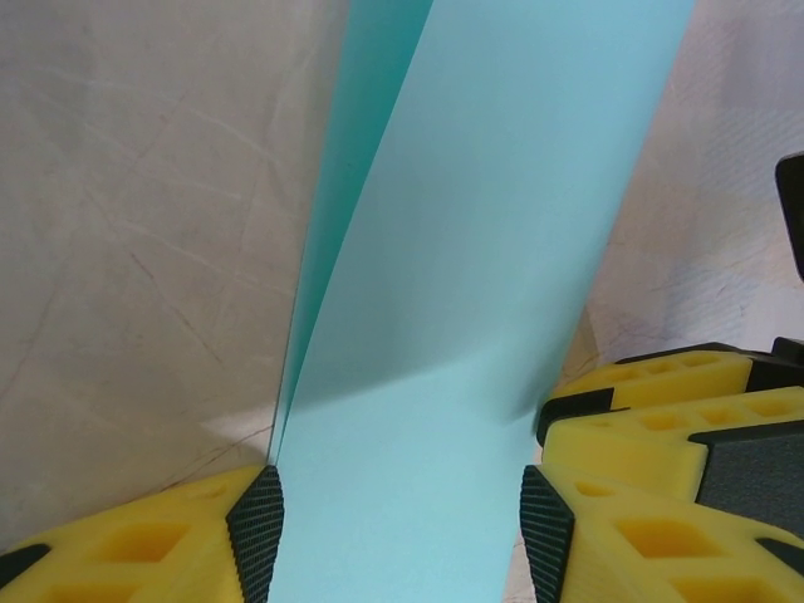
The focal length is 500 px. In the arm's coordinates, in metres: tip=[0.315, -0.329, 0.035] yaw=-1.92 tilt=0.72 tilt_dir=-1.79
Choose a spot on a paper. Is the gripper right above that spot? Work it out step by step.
Paper: pixel (478, 251)
Going straight down, the gripper lands at: (349, 450)
Gap right in the picture ≈ 0.035 m
Gap up in the picture ≈ 0.037 m
Picture right, in the arm's axes = (cos(yaw), sin(yaw)) = (cos(-1.92), sin(-1.92)) = (-0.342, -0.940)
Picture up, in the arm's axes = (-sin(yaw), cos(yaw)) = (0.940, -0.342)
Move = gap right * picture right + gap up * picture up = 0.035 * (-0.342, -0.940) + 0.037 * (0.940, -0.342) = (0.023, -0.046) m
New position = tip + move = (0.315, -0.329) + (0.023, -0.046) = (0.338, -0.375) m
Distance to move = sqrt(0.023^2 + (-0.046)^2) = 0.051 m
Lined up (within 0.02 m)? 0.051 >= 0.02, so no
